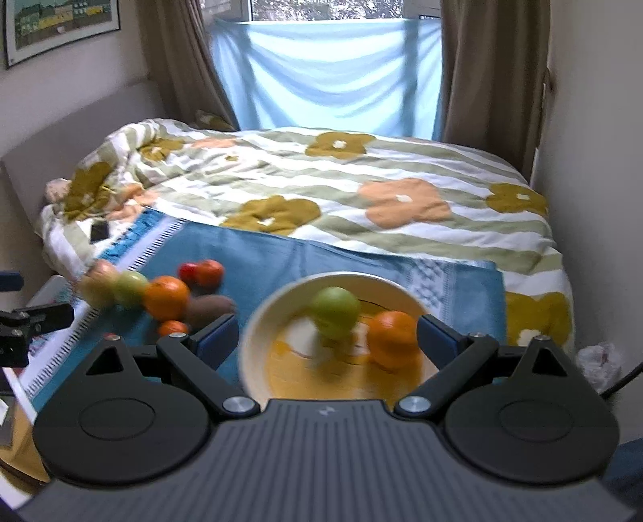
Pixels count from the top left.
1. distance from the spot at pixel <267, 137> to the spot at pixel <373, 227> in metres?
0.801
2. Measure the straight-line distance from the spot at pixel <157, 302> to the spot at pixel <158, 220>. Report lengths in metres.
0.271
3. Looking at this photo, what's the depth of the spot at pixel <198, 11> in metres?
1.212
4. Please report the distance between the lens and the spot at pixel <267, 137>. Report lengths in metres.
1.326
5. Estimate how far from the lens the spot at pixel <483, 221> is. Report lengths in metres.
0.777
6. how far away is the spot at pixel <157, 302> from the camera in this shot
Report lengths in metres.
0.322
